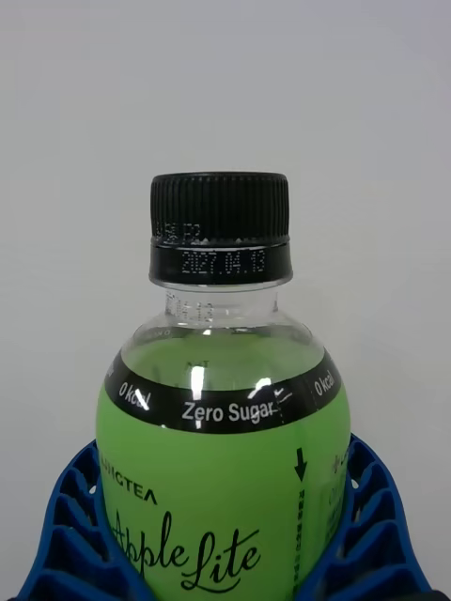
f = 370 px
Along the camera's viewing axis, pixel column 66, row 373 is 23 cm out.
Pixel column 46, row 474 sits 24 cm from the camera.
Along the camera's viewing axis, pixel column 113, row 1 is 22 cm out.
By my estimate, pixel column 16, row 358 is 24 cm from the camera.
The distance between the camera and pixel column 78, row 395 comes out to 23 cm.
